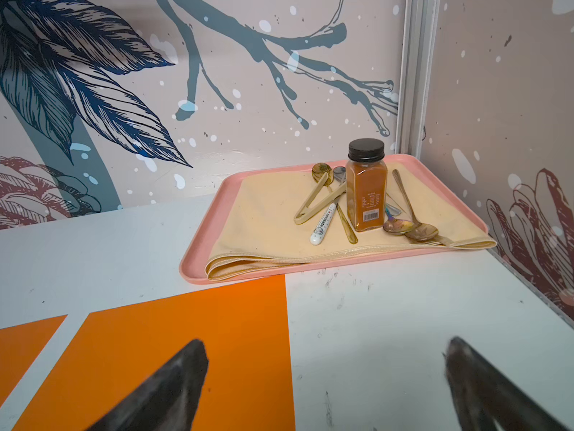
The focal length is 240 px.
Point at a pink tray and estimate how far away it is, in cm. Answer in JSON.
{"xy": [195, 258], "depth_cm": 31.3}
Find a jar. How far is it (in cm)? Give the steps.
Location: (366, 169)
Edges: (366, 138), (366, 229)
Span in the image = 229 - 138 = 91 px
True span ≈ 11.1 cm
Depth = focal length * true span / span in the image = 240 * 11.1 / 91 = 29.3 cm
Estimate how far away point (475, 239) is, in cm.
27.2
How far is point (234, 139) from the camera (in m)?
0.474
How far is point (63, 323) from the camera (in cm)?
25.4
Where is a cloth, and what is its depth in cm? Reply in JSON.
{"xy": [260, 241], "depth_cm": 32.1}
